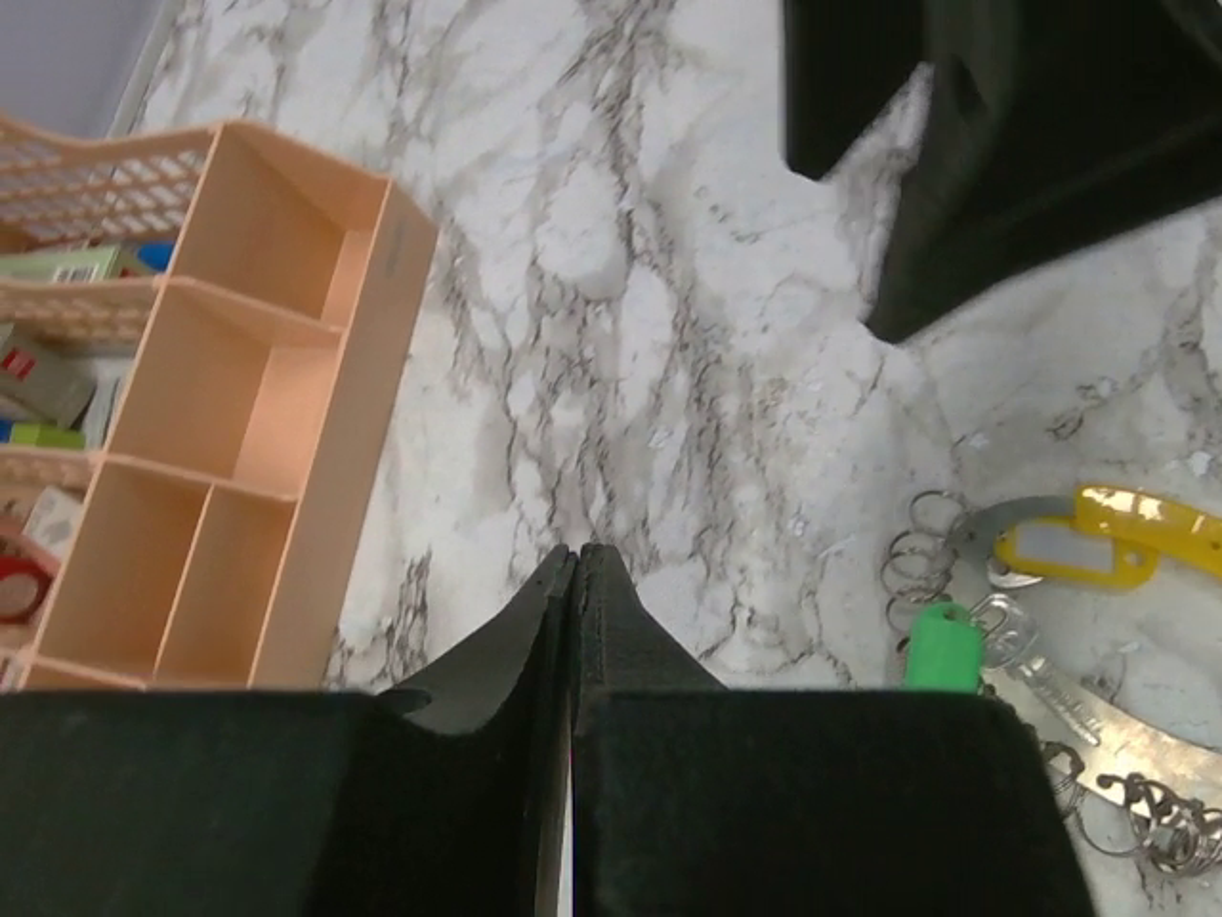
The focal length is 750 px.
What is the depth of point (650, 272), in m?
0.343
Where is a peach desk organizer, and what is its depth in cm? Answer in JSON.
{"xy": [230, 423], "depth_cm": 35.4}
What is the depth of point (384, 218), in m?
0.354
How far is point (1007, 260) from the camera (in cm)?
15.2
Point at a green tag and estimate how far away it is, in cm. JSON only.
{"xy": [938, 642], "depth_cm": 23.8}
